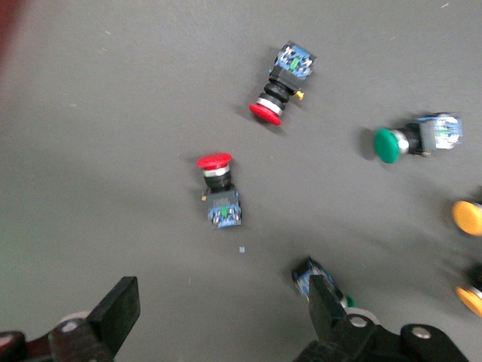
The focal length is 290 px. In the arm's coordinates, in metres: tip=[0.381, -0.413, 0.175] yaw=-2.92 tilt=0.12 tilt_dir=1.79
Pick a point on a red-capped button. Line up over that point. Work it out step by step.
Red-capped button: at (215, 161)
Going straight down, the gripper lands at: (233, 212)
Offset right in the picture ≈ -0.018 m
Offset up in the picture ≈ 0.055 m
Picture right, in the arm's axes = (cos(yaw), sin(yaw)) = (cos(-2.92), sin(-2.92)) = (-0.976, -0.220)
Picture up, in the arm's axes = (-sin(yaw), cos(yaw)) = (0.220, -0.976)
Move = offset right · picture right + offset up · picture up = -0.018 · (-0.976, -0.220) + 0.055 · (0.220, -0.976) = (0.030, -0.050) m
New position = tip + move = (0.381, -0.413) + (0.030, -0.050) = (0.411, -0.463) m
Length of the move = √(0.030² + (-0.050)²) = 0.058 m
Lined up already (within 0.02 m)? 0.058 ≥ 0.02, so no
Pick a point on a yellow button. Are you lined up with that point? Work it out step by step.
Yellow button: at (465, 213)
Going straight down, the gripper lands at: (233, 212)
Offset right in the picture ≈ 0.257 m
Offset up in the picture ≈ -0.007 m
Picture right, in the arm's axes = (cos(yaw), sin(yaw)) = (cos(-2.92), sin(-2.92)) = (-0.976, -0.220)
Picture up, in the arm's axes = (-sin(yaw), cos(yaw)) = (0.220, -0.976)
Move = offset right · picture right + offset up · picture up = 0.257 · (-0.976, -0.220) + (-0.007) · (0.220, -0.976) = (-0.252, -0.050) m
New position = tip + move = (0.381, -0.413) + (-0.252, -0.050) = (0.129, -0.463) m
Length of the move = √((-0.252)² + (-0.050)²) = 0.257 m
Lined up (within 0.02 m)? 0.257 ≥ 0.02, so no
